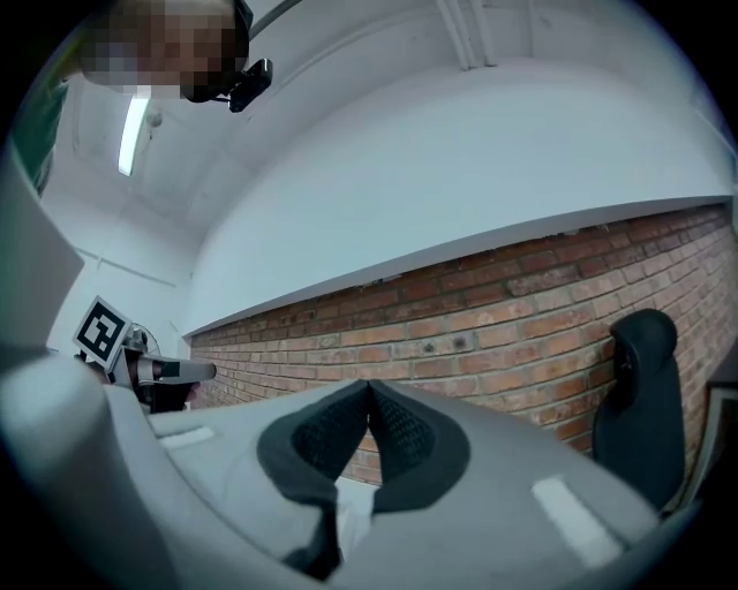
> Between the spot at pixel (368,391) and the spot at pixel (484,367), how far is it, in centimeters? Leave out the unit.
43.9
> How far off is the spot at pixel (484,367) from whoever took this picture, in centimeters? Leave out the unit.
38.9
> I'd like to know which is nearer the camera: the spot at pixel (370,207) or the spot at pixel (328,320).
spot at pixel (370,207)
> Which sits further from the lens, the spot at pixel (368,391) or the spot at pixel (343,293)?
spot at pixel (343,293)
